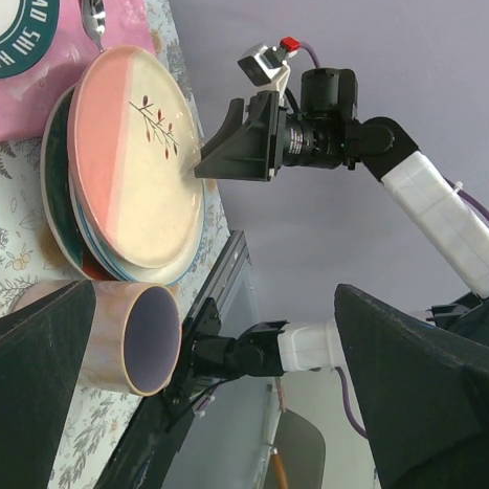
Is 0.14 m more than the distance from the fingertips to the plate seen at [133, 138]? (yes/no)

No.

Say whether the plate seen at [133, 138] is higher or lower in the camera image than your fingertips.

Higher.

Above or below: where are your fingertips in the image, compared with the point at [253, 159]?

Below.

